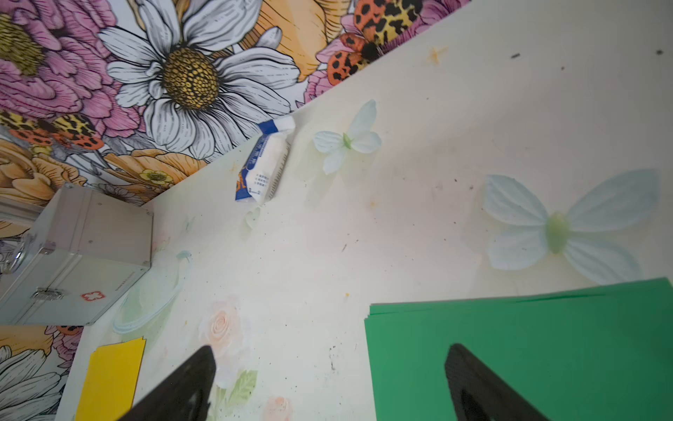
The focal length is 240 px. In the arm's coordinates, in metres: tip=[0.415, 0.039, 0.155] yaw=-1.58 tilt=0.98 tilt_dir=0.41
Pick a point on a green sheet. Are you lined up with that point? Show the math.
Green sheet: pixel (580, 348)
Spot straight below the gripper: (417, 339)
Offset right in the image ≈ 0.108 m
Offset up in the image ≈ -0.002 m
Image right, in the arm's axes = (cos(yaw), sin(yaw)) = (cos(-1.58), sin(-1.58)) = (-0.009, -1.000)
Image up, in the arm's axes = (-sin(yaw), cos(yaw)) = (1.000, -0.009)
Move = offset right × image right + offset up × image up = 0.108 × (-0.009, -1.000) + (-0.002) × (1.000, -0.009) = (-0.003, -0.108) m
Goal = tip + move = (0.415, 0.039) + (-0.003, -0.108) = (0.412, -0.069) m
Distance to move = √((-0.003)² + (-0.108)²) = 0.108 m
Lined up (within 0.02 m)? 0.108 ≥ 0.02, so no
